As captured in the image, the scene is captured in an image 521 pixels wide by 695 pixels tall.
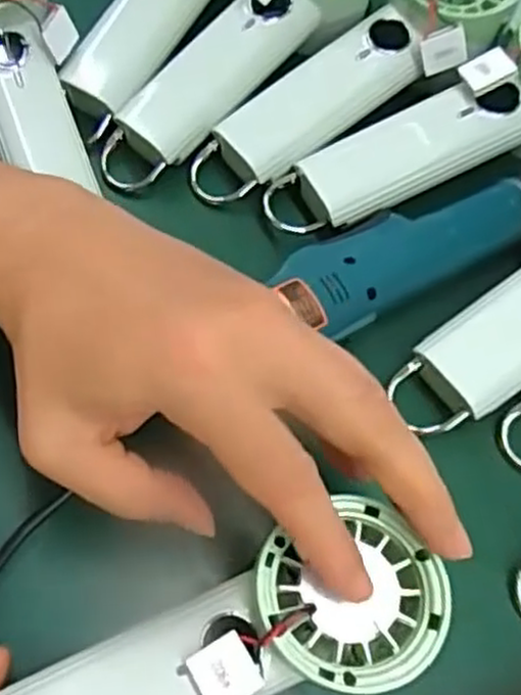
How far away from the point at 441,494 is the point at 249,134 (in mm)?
208

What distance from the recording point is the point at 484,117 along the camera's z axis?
0.38 meters

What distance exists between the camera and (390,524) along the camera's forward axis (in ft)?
0.88

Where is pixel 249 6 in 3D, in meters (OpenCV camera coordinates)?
(-0.008, -0.176, 0.385)

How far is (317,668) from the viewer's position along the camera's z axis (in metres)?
0.25

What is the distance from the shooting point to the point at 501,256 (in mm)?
371

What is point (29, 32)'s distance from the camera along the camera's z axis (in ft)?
1.16

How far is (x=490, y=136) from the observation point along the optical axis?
0.38 metres

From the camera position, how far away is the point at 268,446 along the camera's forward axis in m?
0.23

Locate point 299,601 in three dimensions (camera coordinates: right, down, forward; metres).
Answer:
(0.011, 0.087, 0.259)

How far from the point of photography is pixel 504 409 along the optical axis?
1.149 feet

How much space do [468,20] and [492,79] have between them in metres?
0.03

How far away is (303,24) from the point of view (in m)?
0.39

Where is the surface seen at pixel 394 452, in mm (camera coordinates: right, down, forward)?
(40, 33, 242)
